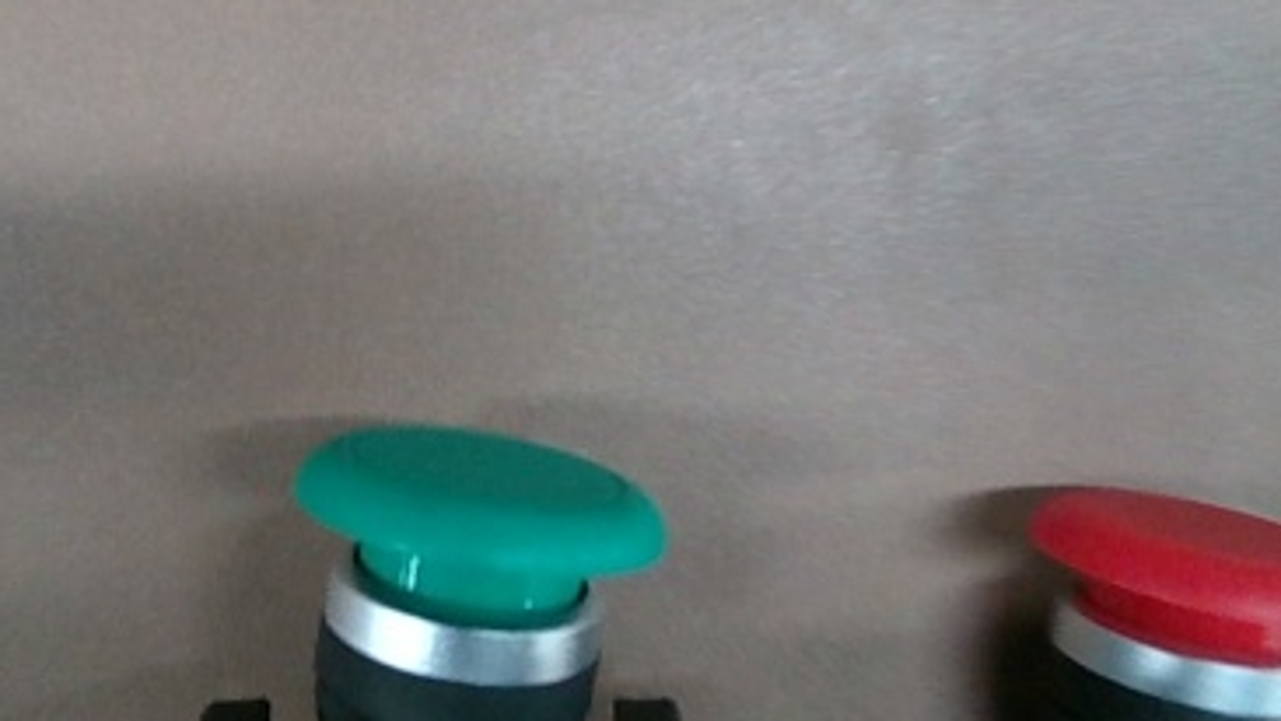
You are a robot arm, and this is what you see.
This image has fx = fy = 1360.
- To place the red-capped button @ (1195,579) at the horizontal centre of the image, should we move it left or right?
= left
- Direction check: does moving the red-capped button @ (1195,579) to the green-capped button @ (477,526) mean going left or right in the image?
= left
